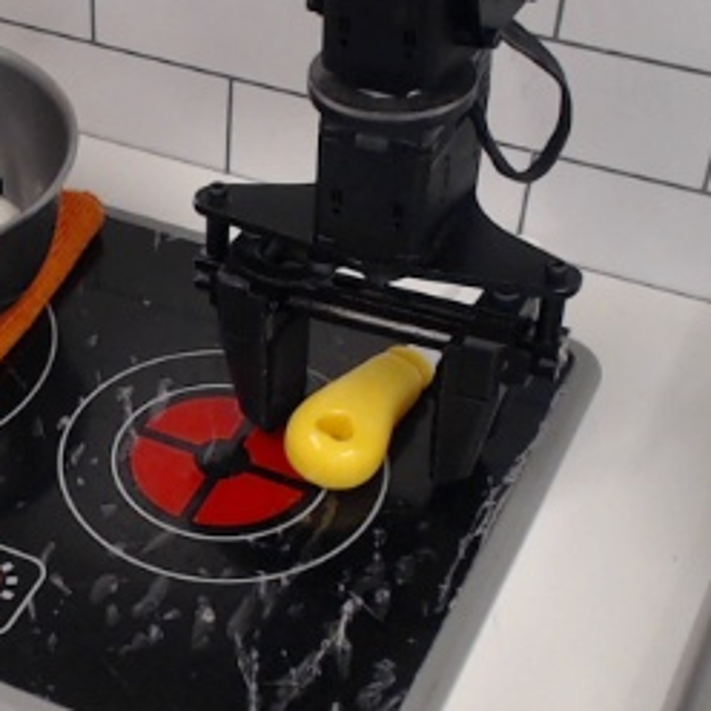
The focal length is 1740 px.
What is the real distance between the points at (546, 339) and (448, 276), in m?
0.030
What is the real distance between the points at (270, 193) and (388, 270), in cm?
4.5
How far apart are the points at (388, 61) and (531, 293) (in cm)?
6.9
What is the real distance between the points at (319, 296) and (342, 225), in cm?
3.0
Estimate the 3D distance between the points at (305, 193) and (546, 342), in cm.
7.6
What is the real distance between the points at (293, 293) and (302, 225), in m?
0.022
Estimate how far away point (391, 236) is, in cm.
43.3
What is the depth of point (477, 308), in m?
0.452
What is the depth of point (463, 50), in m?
0.415
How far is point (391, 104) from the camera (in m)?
0.407
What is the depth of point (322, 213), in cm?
44.0
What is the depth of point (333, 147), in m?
0.426
